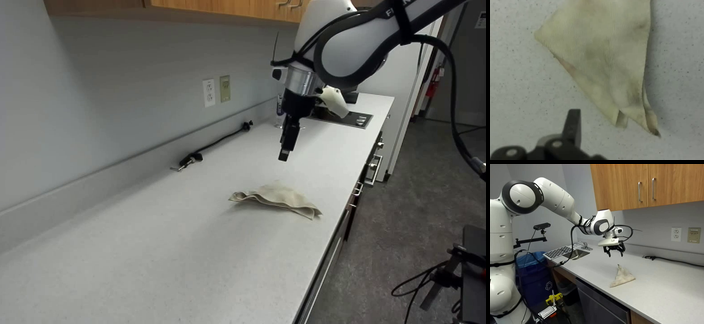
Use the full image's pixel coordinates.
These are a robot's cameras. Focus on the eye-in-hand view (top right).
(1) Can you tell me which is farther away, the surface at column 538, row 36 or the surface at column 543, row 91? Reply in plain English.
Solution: Checking the surface at column 538, row 36 against the surface at column 543, row 91, the farther from the camera turns out to be the surface at column 543, row 91.
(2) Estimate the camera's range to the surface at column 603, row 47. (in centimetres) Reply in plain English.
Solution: The range from the camera to the surface at column 603, row 47 is 32 centimeters.
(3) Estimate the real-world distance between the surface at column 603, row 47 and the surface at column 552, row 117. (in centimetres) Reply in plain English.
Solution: The distance from the surface at column 603, row 47 to the surface at column 552, row 117 is 15 centimeters.
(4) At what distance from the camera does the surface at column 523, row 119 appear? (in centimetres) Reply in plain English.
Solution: The range from the camera to the surface at column 523, row 119 is 41 centimeters.
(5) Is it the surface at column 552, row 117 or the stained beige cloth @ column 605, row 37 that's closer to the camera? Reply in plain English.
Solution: Of the surface at column 552, row 117 and the stained beige cloth @ column 605, row 37, the one in front from the camera's view is the stained beige cloth @ column 605, row 37.
